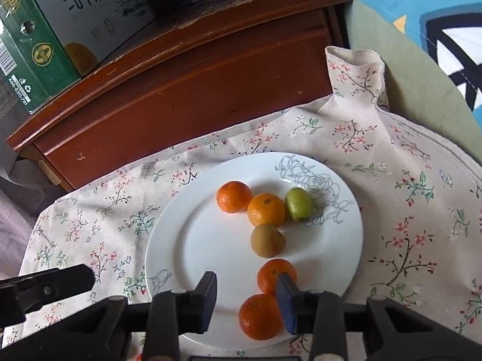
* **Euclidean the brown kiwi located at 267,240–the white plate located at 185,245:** 9 cm
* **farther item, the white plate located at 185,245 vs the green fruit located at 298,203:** the white plate
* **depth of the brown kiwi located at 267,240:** 23 cm
